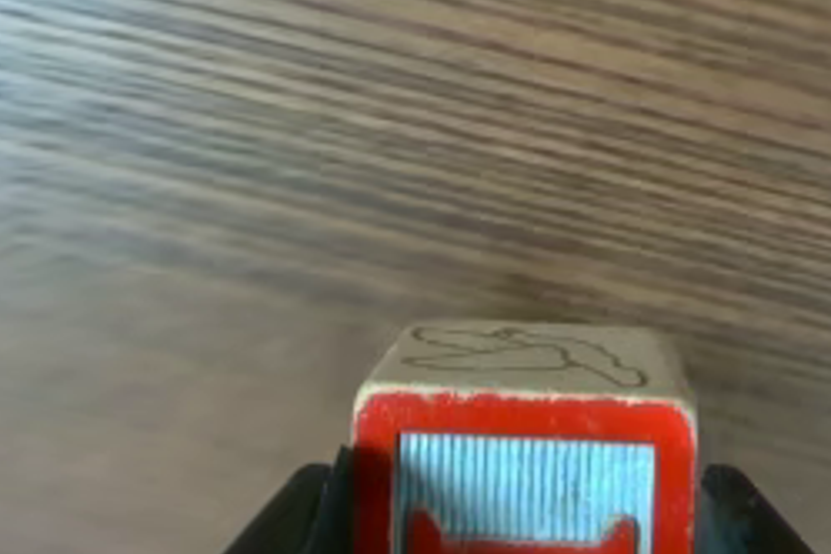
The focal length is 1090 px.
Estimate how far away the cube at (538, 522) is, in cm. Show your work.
Real span: about 2.7 cm
Edge pixels: (359, 519), (693, 526)
Span in pixels = sqrt((693 - 359)^2 + (526 - 519)^2) = 334 px
Depth = focal length * real span / span in pixels = 1090 * 2.7 / 334 = 8.8 cm
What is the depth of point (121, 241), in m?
0.139
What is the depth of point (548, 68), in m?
0.137
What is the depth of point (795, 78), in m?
0.136
